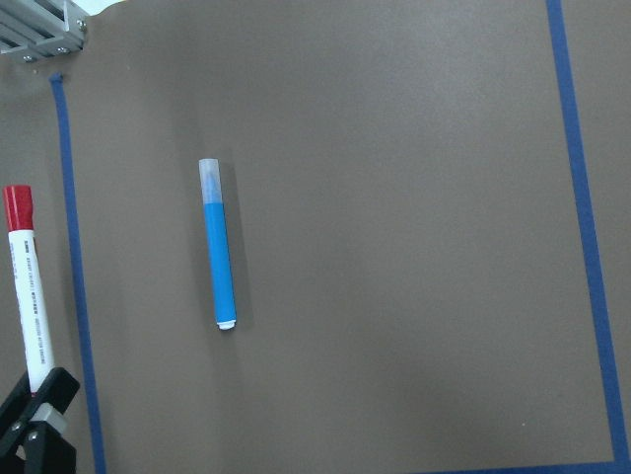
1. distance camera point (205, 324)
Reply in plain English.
The distance from the camera to point (205, 324) is 364 millimeters.
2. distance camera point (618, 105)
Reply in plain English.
Point (618, 105) appears at a camera distance of 319 millimeters.
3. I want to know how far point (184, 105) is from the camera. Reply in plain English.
By my estimate, point (184, 105) is 374 millimeters from the camera.
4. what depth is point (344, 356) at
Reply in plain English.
From the lens, point (344, 356) is about 345 millimeters away.
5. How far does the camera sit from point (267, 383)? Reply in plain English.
Point (267, 383) sits 354 millimeters from the camera.
